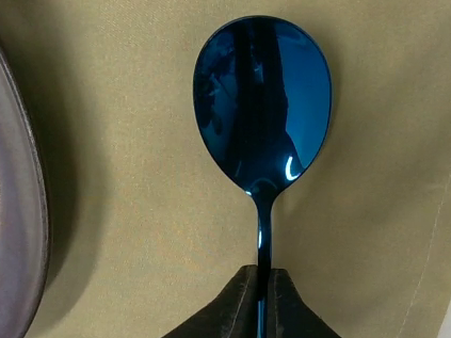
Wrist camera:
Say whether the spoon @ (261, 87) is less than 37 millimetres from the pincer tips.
No

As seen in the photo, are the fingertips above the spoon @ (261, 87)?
No

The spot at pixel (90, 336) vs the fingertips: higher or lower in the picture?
Lower

